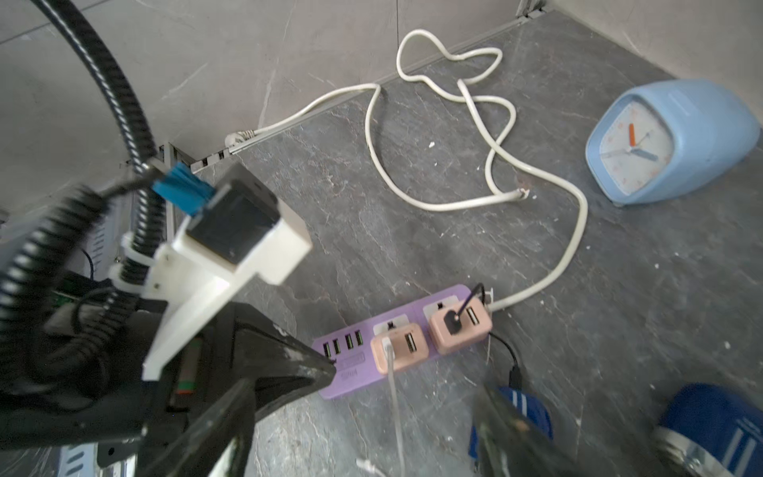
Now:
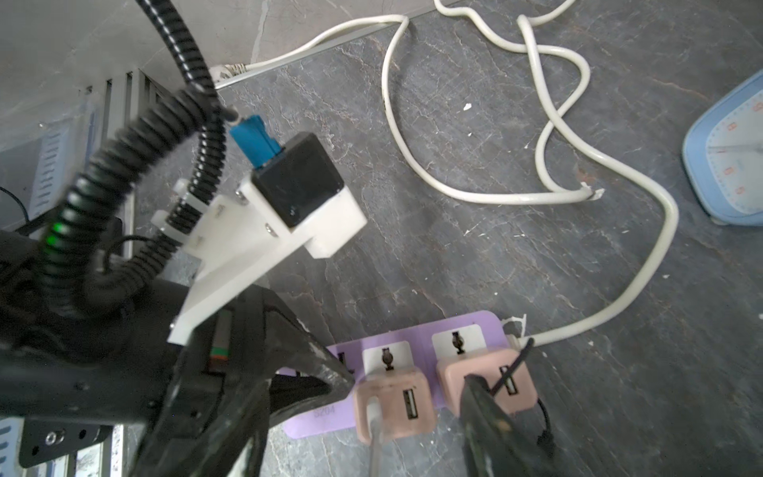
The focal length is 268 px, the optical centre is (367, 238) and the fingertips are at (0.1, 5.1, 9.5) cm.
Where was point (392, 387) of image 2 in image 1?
[397, 334]
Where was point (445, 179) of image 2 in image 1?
[421, 198]
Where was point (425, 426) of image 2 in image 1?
[423, 355]
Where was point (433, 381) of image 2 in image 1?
[427, 337]
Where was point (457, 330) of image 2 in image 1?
[441, 301]
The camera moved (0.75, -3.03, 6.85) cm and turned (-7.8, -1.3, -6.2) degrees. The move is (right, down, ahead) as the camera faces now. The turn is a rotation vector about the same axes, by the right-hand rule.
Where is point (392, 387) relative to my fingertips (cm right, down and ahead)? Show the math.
Match in image 1: (397, 334)
Lens distortion: small
Corrected for the turn = (397, 334) rotated by (7.8, 1.3, 6.2) degrees = (394, 298)
Disparity in y = 298 - 387 = -89 px
Pixels from centre = 298 - 238 = 60 px
Depth = (focal length · move down - pixels from centre · move ahead) / disparity = (268 · (-3.03) - 60 · 6.85) / (-89) = (-812.04 - 411) / (-89) = -1223.04 / (-89) = 13.7 cm
Right of the camera ≈ 1.3 cm
Down from the camera ≈ 7.1 cm
From the fingertips = (right, down, depth) - fingertips = (1.3, 7.1, 13.7) - (0.1, 5.1, 9.5) = (1.2, 2.0, 4.2) cm
If I closed now, would that point be between the fingertips? no
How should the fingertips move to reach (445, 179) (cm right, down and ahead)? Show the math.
Match in image 1: (421, 198)
Lens distortion: small
Corrected for the turn = (421, 198) rotated by (7.8, 1.3, 6.2) degrees = (435, 166)
Disparity in y = 166 - 179 = -13 px
Pixels from centre = 166 - 238 = -72 px
Depth = (focal length · move down - pixels from centre · move ahead) / disparity = (268 · (-3.03) - (-72) · 6.85) / (-13) = (-812.04 - (-493.2)) / (-13) = -318.84 / (-13) = 24.5 cm
Right of the camera ≈ 7.2 cm
Down from the camera ≈ -5.1 cm
From the fingertips = (right, down, depth) - fingertips = (7.2, -5.1, 24.5) - (0.1, 5.1, 9.5) = (7.1, -10.2, 15.0) cm
If I closed now, would that point be between the fingertips? no
